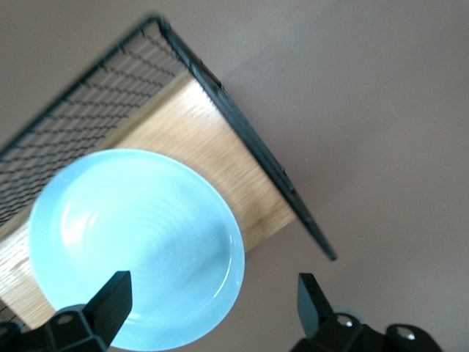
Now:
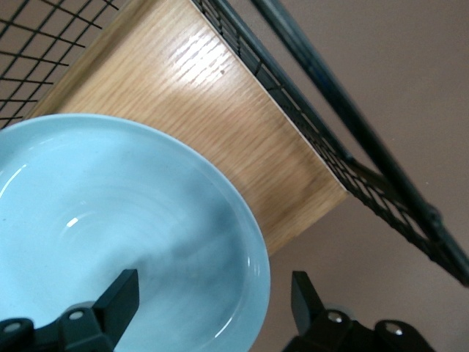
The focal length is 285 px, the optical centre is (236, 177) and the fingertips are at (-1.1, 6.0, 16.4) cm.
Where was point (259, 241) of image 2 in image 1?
[238, 238]
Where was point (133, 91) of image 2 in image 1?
[166, 135]
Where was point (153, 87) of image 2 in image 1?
[179, 134]
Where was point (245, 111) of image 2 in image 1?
[235, 154]
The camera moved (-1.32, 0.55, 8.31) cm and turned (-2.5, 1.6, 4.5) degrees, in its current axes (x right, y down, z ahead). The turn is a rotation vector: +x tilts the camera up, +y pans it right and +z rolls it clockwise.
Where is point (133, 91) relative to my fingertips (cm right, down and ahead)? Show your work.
Match in image 1: (166, 135)
Lens distortion: small
Without the rotation = (166, 135) rotated by (2.5, -1.6, -4.5) degrees = (153, 128)
Disparity in y = 128 - 91 = 37 px
Pixels from centre = 128 - 177 = -49 px
Depth = (focal length * move down - pixels from centre * move ahead) / disparity = (285 * 0.55 - (-49) * 8.31) / 37 = (156.75 - (-407.19)) / 37 = 563.94 / 37 = 15.2 cm
Right of the camera = (x - centre x) * depth / focal length = (133 - 236) * 15.2 / 285 = -5.5 cm
Down from the camera = (y - centre y) * depth / focal length = (91 - 177) * 15.2 / 285 = -4.6 cm
Offset = (right, down, depth) - fingertips = (-5.5, -4.6, 15.2) - (-1.1, 6.0, 16.4) = (-4.4, -10.6, -1.2) cm
Is that point where the fingertips would close? no
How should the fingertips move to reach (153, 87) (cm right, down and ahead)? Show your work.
Match in image 1: (179, 134)
Lens distortion: small
Without the rotation = (179, 134) rotated by (2.5, -1.6, -4.5) degrees = (166, 126)
Disparity in y = 126 - 87 = 39 px
Pixels from centre = 126 - 177 = -51 px
Depth = (focal length * move down - pixels from centre * move ahead) / disparity = (285 * 0.55 - (-51) * 8.31) / 39 = (156.75 - (-423.81)) / 39 = 580.56 / 39 = 14.9 cm
Right of the camera = (x - centre x) * depth / focal length = (153 - 236) * 14.9 / 285 = -4.3 cm
Down from the camera = (y - centre y) * depth / focal length = (87 - 177) * 14.9 / 285 = -4.7 cm
Offset = (right, down, depth) - fingertips = (-4.3, -4.7, 14.9) - (-1.1, 6.0, 16.4) = (-3.2, -10.7, -1.5) cm
Is that point where the fingertips would close? no
